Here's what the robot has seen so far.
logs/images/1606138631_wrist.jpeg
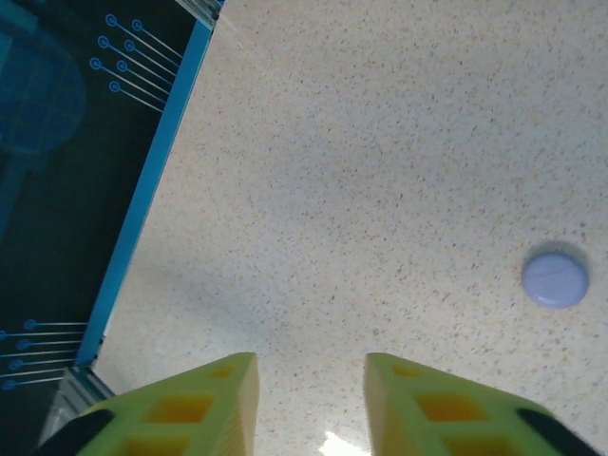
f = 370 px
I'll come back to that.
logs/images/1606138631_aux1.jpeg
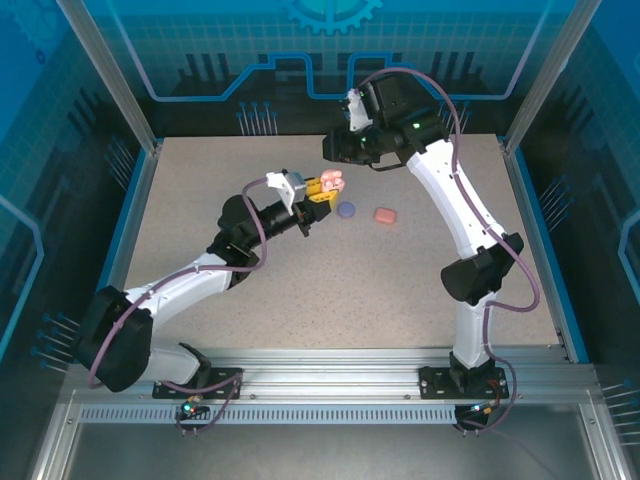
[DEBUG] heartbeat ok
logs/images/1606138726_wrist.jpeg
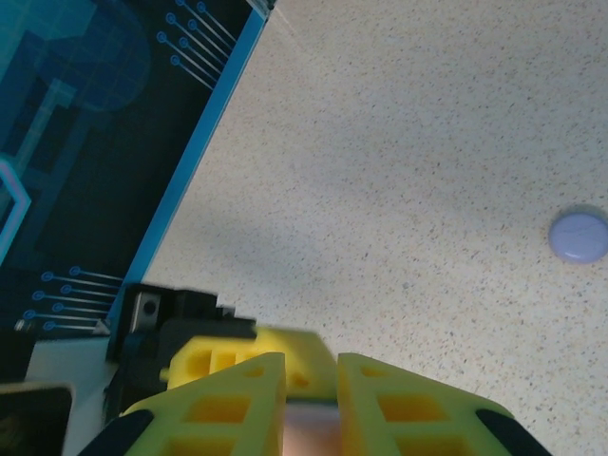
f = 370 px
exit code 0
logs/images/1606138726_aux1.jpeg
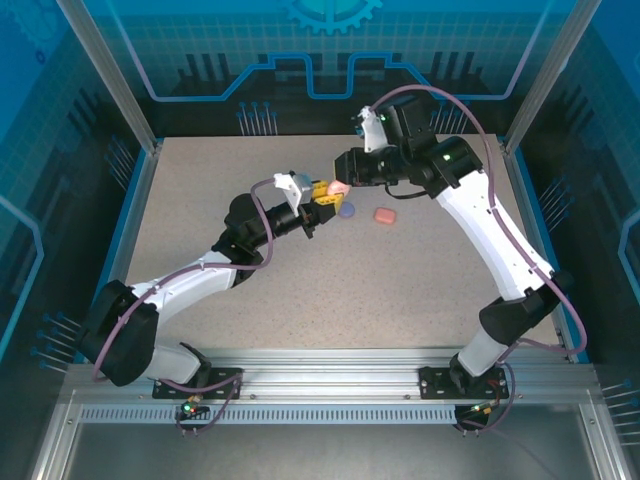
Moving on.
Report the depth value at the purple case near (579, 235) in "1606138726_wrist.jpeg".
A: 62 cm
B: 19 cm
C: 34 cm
C
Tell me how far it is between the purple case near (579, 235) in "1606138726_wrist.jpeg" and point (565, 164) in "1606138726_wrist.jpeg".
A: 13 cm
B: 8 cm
B
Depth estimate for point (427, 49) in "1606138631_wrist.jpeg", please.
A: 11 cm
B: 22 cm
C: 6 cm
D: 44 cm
D
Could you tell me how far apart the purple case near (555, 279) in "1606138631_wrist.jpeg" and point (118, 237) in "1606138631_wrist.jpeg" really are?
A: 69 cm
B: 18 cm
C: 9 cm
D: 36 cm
A
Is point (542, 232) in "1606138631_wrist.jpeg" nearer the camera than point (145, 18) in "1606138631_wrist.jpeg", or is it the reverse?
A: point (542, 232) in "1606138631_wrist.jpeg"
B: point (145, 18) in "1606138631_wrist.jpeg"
A
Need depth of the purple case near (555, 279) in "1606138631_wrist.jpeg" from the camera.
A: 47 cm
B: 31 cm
B
